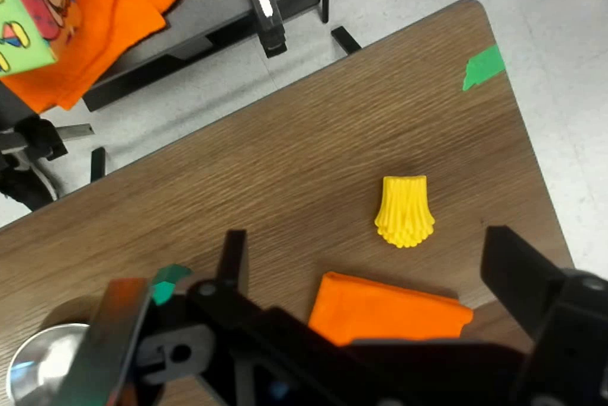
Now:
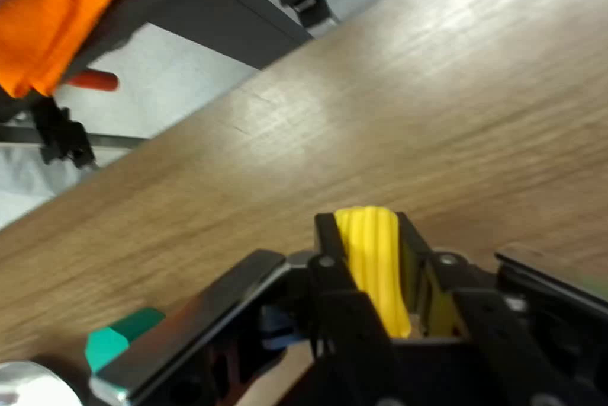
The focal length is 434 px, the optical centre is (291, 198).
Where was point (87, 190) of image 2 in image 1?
[110, 184]
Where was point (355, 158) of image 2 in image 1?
[324, 153]
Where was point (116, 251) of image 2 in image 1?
[141, 228]
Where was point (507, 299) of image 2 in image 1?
on the gripper
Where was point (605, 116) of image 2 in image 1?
[450, 129]
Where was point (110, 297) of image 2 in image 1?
[137, 264]
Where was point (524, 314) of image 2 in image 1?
on the gripper
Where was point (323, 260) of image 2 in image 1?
on the gripper
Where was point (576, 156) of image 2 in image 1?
[438, 149]
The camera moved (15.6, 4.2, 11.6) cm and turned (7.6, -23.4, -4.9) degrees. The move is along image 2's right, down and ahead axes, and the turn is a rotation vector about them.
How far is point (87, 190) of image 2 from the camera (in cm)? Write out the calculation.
Same point in image 1: (110, 184)
Lens distortion: small
Without the rotation = (110, 184) rotated by (-7.6, 23.4, 4.9) degrees = (296, 234)
Shift in x = 296 - 87 = 209 px
Pixels from centre = 296 - 291 = 5 px
Depth = (focal length · move right - pixels from centre · move ahead) / shift = (434 · 15.6 - 5 · 11.6) / 209 = (6770.4 - 58) / 209 = 6712.4 / 209 = 32.1 cm
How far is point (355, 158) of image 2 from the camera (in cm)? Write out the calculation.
Same point in image 1: (324, 153)
Lens distortion: small
Without the rotation = (324, 153) rotated by (-7.6, 23.4, 4.9) degrees = (520, 221)
Shift in x = 520 - 355 = 165 px
Pixels from centre = 520 - 291 = 229 px
Depth = (focal length · move right - pixels from centre · move ahead) / shift = (434 · 15.6 - 229 · 11.6) / 165 = (6770.4 - 2656.4) / 165 = 4114 / 165 = 24.9 cm
